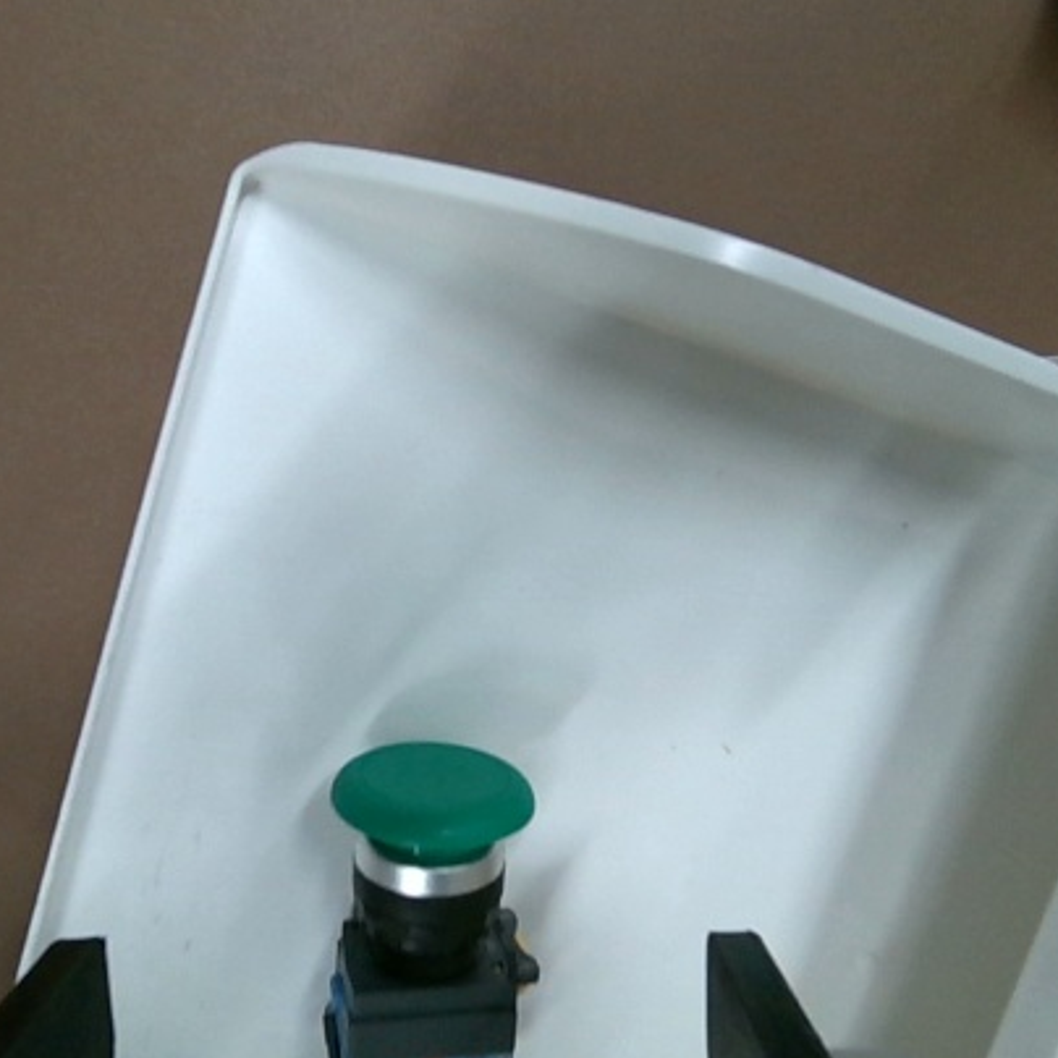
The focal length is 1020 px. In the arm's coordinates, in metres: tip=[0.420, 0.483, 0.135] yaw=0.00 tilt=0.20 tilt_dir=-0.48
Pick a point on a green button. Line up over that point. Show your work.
Green button: pixel (430, 802)
Going straight down, the gripper lands at: (394, 892)
Gap right in the picture ~ 0.008 m
Gap up in the picture ~ 0.015 m
Picture right, in the arm's axes = (cos(yaw), sin(yaw)) = (cos(0.00), sin(0.00)) = (1.000, 0.000)
Picture up, in the arm's axes = (-sin(yaw), cos(yaw)) = (0.000, 1.000)
Move = gap right * picture right + gap up * picture up = 0.008 * (1.000, 0.000) + 0.015 * (0.000, 1.000) = (0.008, 0.015) m
Target = tip + move = (0.420, 0.483) + (0.008, 0.015) = (0.428, 0.498) m
Distance to move = sqrt(0.008**2 + 0.015**2) = 0.017 m
Lined up to begin with (within 0.02 m)? 0.017 < 0.02, so yes
